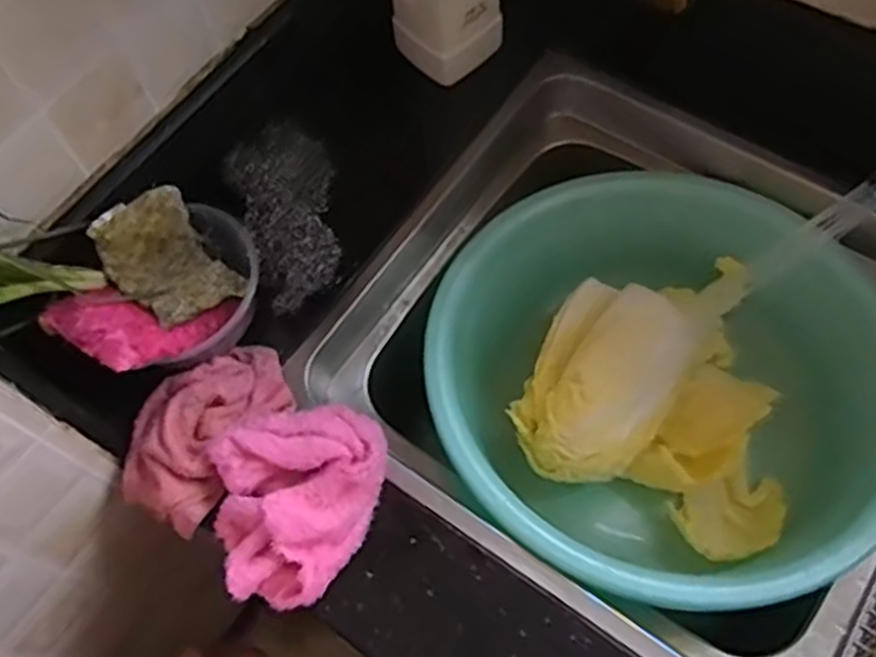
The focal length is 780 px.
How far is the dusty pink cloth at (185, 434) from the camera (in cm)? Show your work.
Endpoints: (265, 346), (139, 505)
Physical span ~ 15.4 cm
Apparent span = sqrt((265 - 139)**2 + (505 - 346)**2) = 203 px
Depth = focal length * physical span / apparent span = 780 * 15.4 / 203 = 59.2 cm
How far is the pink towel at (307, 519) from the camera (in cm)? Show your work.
Endpoints: (296, 410), (296, 607)
Physical span ~ 14.0 cm
Apparent span = 607 - 410 = 197 px
Depth = focal length * physical span / apparent span = 780 * 14.0 / 197 = 55.4 cm
